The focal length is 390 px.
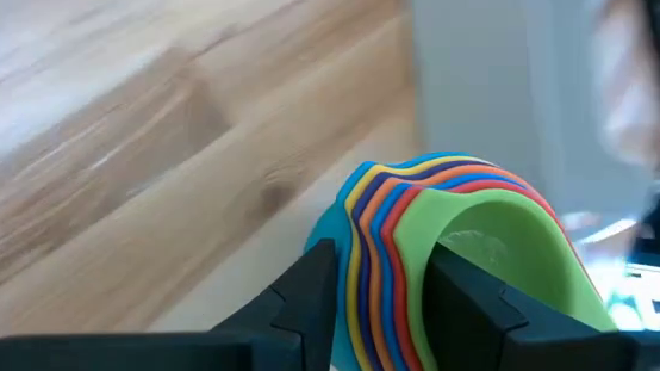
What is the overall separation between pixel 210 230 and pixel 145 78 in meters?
0.06

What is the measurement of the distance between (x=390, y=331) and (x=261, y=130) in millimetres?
112

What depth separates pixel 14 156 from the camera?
0.411 ft

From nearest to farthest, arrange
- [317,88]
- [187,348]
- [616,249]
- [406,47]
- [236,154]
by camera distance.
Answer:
[187,348], [236,154], [317,88], [406,47], [616,249]

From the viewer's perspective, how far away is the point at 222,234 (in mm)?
164

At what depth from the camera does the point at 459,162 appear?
10.9 centimetres

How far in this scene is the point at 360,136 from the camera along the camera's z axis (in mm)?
209

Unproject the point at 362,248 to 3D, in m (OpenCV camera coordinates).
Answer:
(0.008, 0.016, 0.096)

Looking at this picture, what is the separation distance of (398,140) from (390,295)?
0.15 metres

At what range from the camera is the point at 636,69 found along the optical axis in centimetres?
47.3

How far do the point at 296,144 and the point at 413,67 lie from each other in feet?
0.32

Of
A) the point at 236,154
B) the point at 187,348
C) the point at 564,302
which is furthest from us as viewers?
the point at 236,154

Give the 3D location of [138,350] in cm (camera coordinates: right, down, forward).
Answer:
(-1.7, 1.5, 3.5)

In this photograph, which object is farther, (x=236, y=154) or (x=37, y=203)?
(x=236, y=154)

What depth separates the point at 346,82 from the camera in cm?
20.4

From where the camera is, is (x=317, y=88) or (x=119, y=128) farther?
(x=317, y=88)

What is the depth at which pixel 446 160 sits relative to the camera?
0.11 meters

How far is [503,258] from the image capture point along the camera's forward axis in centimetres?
11.0

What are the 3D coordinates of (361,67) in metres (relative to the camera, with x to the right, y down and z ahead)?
(0.017, -0.064, 0.210)

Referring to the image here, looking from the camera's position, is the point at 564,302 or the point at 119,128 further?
the point at 119,128

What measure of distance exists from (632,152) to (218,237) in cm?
51.4

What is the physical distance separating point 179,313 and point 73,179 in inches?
2.48

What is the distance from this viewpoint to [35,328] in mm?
127
